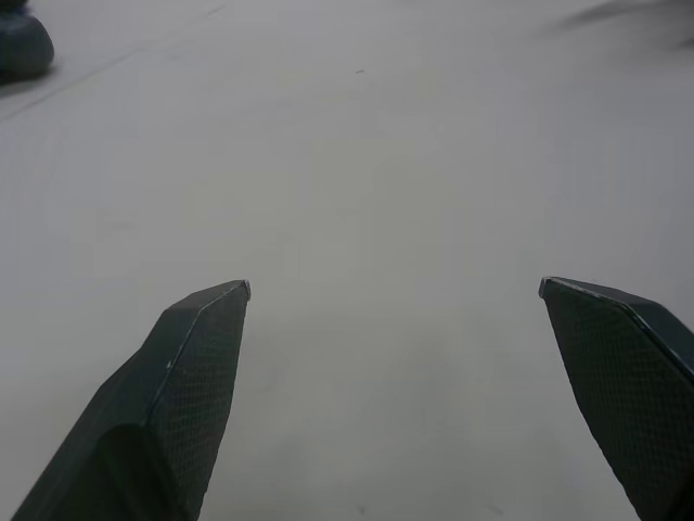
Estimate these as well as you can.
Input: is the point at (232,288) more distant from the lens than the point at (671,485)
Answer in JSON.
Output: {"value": true}
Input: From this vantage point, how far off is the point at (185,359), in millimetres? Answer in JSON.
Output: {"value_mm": 66}
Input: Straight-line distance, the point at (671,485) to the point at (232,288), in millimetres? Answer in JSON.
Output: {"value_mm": 82}
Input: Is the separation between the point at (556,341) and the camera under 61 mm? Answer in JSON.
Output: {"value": false}
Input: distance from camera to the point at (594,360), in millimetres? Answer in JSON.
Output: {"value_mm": 81}
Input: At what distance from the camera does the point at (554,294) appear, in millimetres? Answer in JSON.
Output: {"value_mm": 97}
